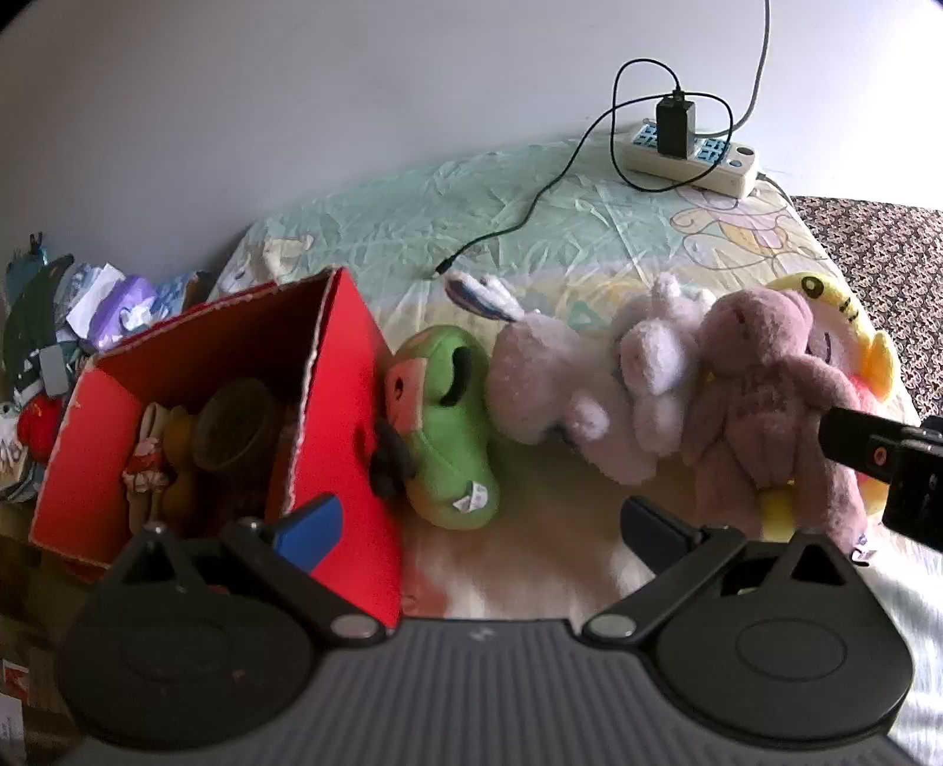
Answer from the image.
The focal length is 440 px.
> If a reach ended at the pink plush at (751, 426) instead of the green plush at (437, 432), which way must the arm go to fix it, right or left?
left
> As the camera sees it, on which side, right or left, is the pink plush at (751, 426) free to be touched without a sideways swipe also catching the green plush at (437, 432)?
right
